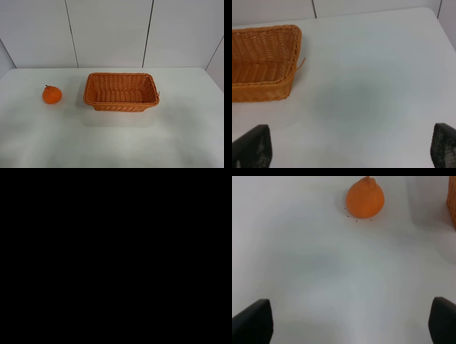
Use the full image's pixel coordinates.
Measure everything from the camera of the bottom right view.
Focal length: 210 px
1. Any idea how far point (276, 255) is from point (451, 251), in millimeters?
It comes to 303 mm.
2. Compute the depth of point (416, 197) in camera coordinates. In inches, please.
16.6 in, roughly.
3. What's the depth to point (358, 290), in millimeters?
337 mm or so.
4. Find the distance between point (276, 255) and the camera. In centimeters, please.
About 38.4 cm from the camera.
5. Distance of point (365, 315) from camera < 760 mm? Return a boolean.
True
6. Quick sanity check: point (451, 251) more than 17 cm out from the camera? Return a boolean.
True
